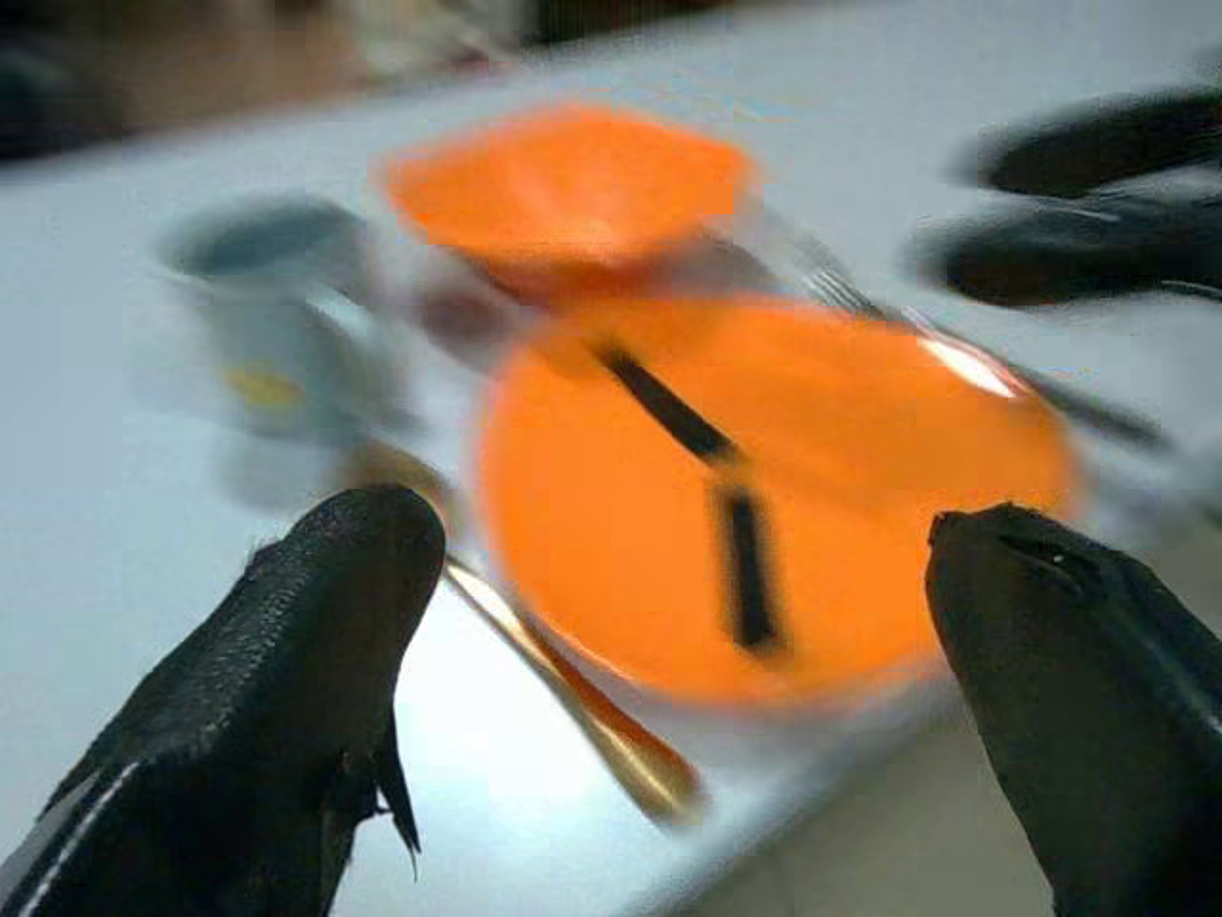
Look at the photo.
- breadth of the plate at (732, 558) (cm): 22.4
